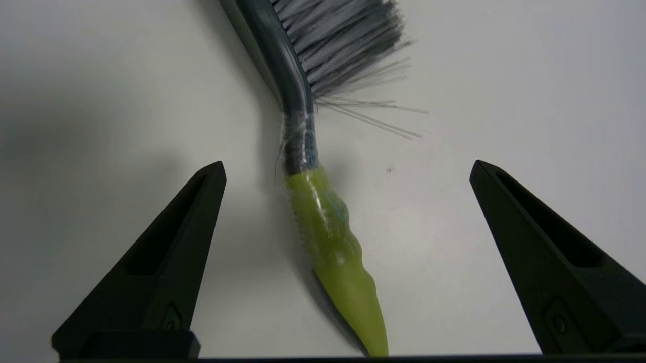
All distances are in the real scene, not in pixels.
Q1. Calculate the distance from the point at (x=609, y=291) to the point at (x=626, y=206). No need to be exact. Reply in plain English.
A1. roughly 22 cm

Q2. Which is further off, the lime-green handle or the point at (x=453, y=22)? Reply in plain English.
A2. The point at (x=453, y=22), I'd say.

